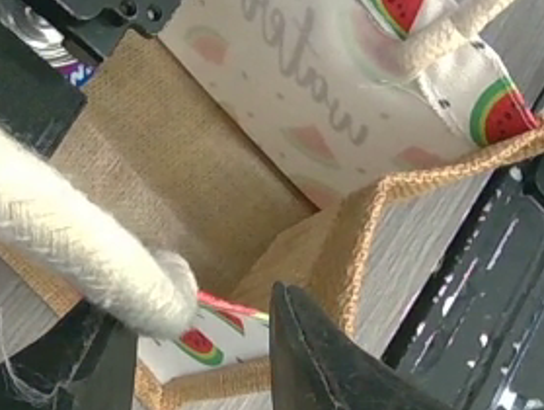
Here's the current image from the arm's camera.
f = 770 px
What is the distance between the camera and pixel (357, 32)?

Pixel (357, 32) sits about 10.9 inches away.

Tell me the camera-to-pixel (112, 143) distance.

Maybe 13.7 inches.

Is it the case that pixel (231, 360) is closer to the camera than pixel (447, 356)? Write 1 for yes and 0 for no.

1

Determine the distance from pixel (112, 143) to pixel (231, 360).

Estimated: 5.4 inches.

